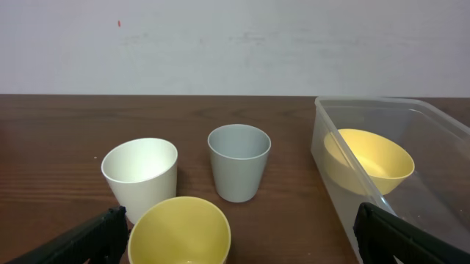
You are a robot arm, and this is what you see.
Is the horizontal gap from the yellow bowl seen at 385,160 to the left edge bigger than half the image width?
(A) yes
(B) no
(A) yes
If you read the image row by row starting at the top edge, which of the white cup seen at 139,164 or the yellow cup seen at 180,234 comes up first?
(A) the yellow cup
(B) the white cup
(B) the white cup
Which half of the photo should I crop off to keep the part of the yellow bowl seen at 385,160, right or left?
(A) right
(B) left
(B) left
